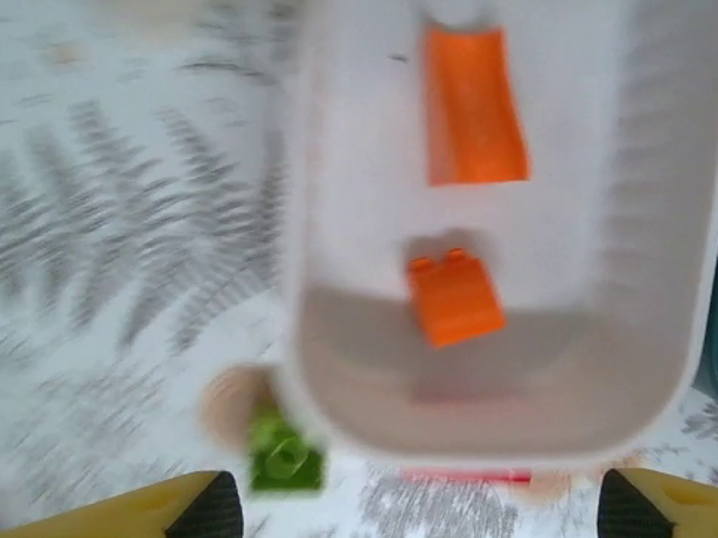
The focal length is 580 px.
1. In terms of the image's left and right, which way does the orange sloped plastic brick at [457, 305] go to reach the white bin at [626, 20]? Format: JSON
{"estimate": "right"}
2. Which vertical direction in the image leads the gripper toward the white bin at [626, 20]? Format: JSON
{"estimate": "up"}
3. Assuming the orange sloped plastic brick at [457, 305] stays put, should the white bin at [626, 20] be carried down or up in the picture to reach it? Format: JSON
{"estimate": "down"}
